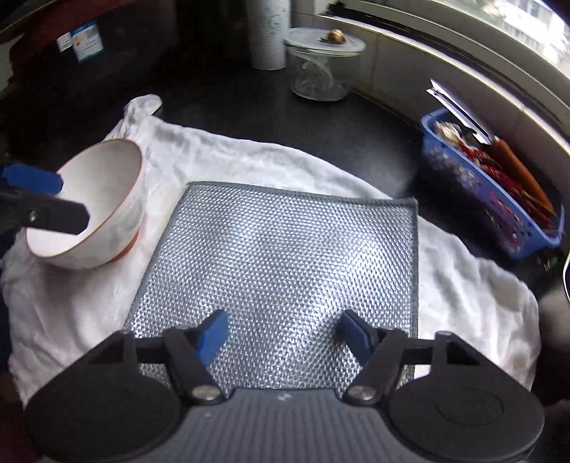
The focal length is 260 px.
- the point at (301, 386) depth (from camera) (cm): 14.0
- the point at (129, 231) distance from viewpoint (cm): 15.7
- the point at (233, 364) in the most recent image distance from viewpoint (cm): 14.7
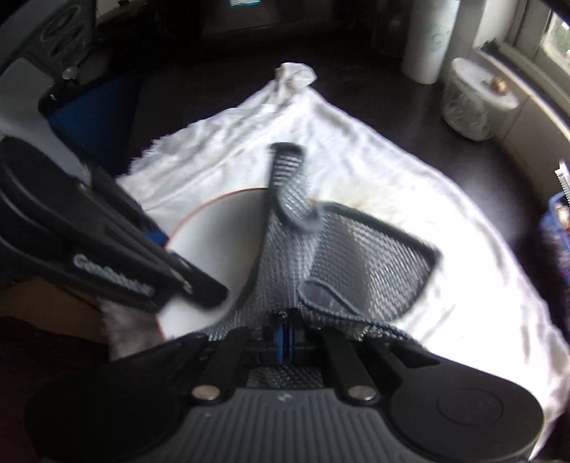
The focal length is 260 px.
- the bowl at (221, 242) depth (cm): 14.6
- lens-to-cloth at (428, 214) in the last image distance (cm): 22.1
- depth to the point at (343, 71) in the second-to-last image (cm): 26.1
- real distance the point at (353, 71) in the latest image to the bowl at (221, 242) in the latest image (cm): 37.1
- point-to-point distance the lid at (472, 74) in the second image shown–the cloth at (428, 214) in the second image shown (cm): 22.4
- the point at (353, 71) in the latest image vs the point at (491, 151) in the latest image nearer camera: point at (491, 151) in the latest image
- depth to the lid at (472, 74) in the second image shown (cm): 22.1
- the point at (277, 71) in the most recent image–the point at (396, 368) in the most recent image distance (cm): 38.9
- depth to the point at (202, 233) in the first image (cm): 19.6
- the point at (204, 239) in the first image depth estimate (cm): 19.3
